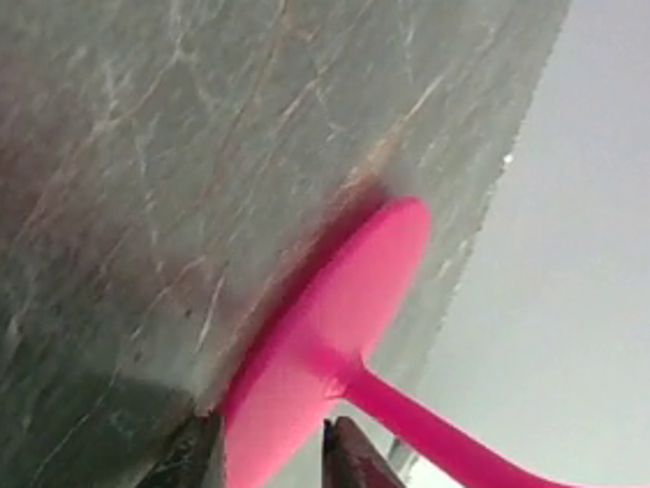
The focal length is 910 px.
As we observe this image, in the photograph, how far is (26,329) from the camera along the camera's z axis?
0.279ft

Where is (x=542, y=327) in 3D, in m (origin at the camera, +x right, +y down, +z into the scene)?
(0.089, 0.035, 0.375)

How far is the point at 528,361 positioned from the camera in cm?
38.9

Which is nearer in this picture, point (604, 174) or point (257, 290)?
point (257, 290)

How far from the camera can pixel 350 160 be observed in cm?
14.6

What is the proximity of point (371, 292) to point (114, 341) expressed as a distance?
93 millimetres

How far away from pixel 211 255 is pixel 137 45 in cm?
4.1

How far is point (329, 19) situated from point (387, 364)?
174 millimetres

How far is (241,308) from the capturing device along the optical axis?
0.448 feet

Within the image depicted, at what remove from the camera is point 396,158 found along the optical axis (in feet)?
0.561

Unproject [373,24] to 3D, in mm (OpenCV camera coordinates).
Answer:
(6, -29, 127)

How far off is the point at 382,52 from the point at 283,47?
0.106 ft

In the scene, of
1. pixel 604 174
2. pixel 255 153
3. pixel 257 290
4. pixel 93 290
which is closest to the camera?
pixel 93 290

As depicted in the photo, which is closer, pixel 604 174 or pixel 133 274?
pixel 133 274

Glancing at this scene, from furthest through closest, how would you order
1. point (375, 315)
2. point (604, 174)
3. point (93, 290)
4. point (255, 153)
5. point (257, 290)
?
point (604, 174), point (375, 315), point (257, 290), point (255, 153), point (93, 290)

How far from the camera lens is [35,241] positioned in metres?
0.080

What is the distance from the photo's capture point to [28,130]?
0.236 ft

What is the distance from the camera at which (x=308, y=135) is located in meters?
0.126

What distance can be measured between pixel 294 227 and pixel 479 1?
2.30 inches

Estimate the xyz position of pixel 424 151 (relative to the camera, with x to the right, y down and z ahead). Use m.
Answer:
(0.020, -0.018, 0.185)

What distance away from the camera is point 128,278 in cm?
9.9

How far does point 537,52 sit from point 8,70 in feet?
0.618

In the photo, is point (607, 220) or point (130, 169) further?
point (607, 220)
